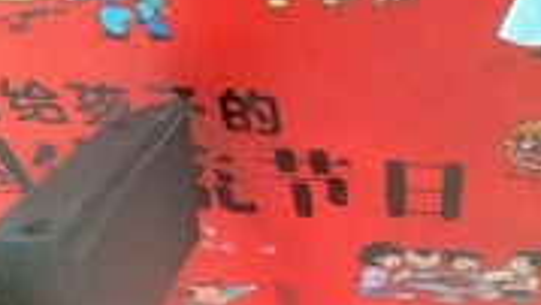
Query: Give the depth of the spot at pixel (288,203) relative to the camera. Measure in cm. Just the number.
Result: 10.4
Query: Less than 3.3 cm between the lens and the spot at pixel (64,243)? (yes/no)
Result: no
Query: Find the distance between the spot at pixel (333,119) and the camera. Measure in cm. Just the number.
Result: 8.7
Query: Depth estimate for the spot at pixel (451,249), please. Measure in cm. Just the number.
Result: 10.7
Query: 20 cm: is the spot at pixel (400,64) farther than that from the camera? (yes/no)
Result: no
